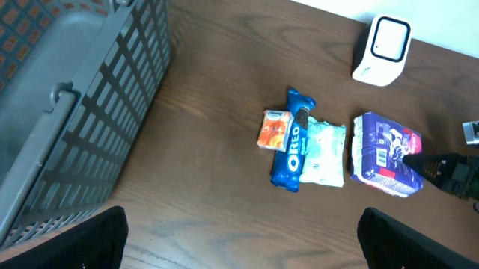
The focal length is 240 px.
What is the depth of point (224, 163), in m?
0.458
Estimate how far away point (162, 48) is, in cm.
38.4
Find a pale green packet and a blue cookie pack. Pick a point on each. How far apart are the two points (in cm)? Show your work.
Pale green packet: pixel (326, 134), depth ≈ 45.4 cm
Blue cookie pack: pixel (290, 159), depth ≈ 43.8 cm
Offset in the image plane ≈ 8.5 cm
Depth offset = 45.4 - 43.8 = 1.6 cm
Total distance = √(offset in the image plane² + depth offset²) = √(8.5² + 1.6²) = 8.6 cm
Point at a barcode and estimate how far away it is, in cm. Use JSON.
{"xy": [382, 152], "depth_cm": 43.0}
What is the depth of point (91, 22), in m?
0.475
